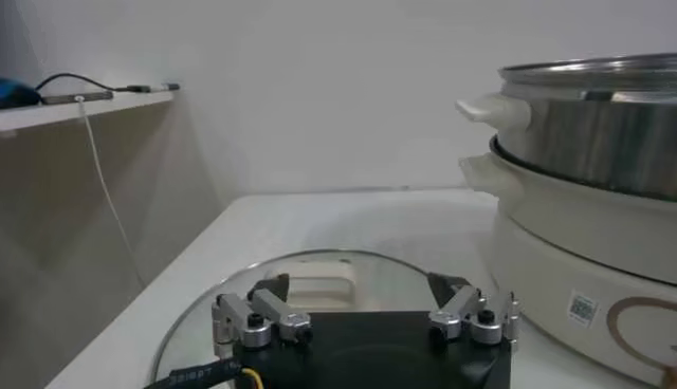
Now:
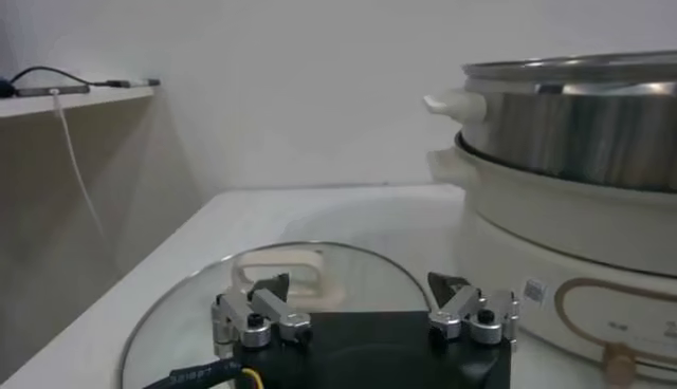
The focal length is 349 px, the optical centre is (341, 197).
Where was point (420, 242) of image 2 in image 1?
[448, 250]
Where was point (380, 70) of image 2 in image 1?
[402, 72]
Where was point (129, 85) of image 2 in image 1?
[150, 90]
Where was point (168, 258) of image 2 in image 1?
[192, 266]
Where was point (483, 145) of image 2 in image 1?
[525, 153]
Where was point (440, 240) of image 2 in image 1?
[469, 248]
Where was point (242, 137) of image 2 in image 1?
[262, 141]
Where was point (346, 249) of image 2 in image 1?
[373, 258]
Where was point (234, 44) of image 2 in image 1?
[254, 48]
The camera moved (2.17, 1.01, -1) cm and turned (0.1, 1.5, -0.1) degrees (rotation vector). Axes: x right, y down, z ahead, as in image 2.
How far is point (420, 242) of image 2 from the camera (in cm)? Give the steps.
Match in image 1: (448, 250)
Lens distortion: small
Without the rotation = (448, 250) rotated by (-0.1, -1.5, 0.1) degrees = (438, 250)
Disparity in x = 438 - 420 = 18 px
Pixels from centre = 438 - 341 = 97 px
Depth = (focal length * move right - pixels from centre * move ahead) / disparity = (349 * 2.17 - 97 * (-1)) / 18 = (757.33 - (-97)) / 18 = 854.33 / 18 = 47.5 cm
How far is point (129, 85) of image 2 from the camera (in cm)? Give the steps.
Match in image 1: (150, 90)
Lens distortion: small
Without the rotation = (150, 90) rotated by (-0.1, -1.5, 0.1) degrees = (138, 89)
Disparity in x = 138 - 129 = 9 px, too small to triangulate
Estimated depth ≈ 58.8 cm
